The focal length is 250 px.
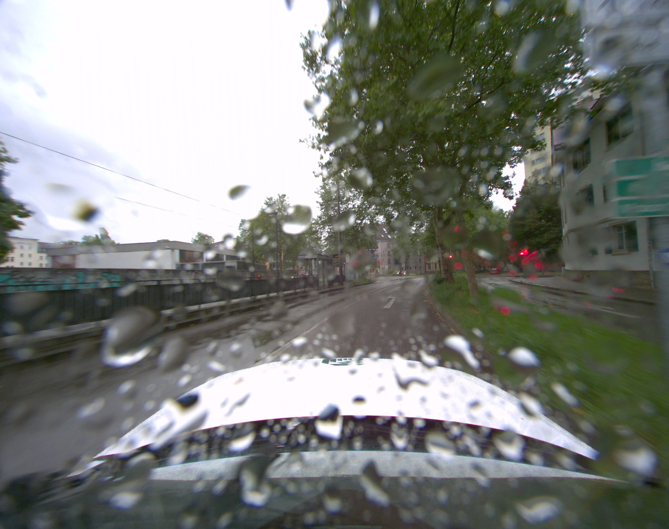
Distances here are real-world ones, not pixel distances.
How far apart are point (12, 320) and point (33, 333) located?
36 cm

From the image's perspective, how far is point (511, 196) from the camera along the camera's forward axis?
46.7 ft

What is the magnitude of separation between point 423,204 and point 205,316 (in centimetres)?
1138

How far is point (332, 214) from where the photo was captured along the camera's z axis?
102ft

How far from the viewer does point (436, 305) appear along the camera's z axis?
8.35m

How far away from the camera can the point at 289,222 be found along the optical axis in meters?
47.9

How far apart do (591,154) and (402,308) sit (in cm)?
632

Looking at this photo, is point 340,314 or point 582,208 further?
point 340,314

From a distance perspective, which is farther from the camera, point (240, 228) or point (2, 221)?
point (240, 228)

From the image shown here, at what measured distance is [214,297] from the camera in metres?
9.01

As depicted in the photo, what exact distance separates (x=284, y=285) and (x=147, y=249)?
66.0 feet

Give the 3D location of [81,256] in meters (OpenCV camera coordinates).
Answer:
(-27.22, -0.71, 26.47)

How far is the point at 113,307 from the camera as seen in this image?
5925 mm

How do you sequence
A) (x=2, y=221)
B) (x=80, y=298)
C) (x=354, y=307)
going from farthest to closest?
(x=2, y=221), (x=354, y=307), (x=80, y=298)

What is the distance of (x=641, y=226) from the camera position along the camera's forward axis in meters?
12.3

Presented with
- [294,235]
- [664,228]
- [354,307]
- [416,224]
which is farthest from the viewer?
[294,235]

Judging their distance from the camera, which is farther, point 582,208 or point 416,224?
point 416,224

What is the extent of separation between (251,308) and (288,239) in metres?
40.2

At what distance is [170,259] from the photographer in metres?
25.1

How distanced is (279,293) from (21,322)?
9307 mm

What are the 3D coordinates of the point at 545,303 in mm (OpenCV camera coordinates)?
(5447, 1055, 6615)

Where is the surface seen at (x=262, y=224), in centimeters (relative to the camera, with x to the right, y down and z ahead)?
(-1524, -753, 4992)

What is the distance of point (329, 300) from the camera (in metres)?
11.6
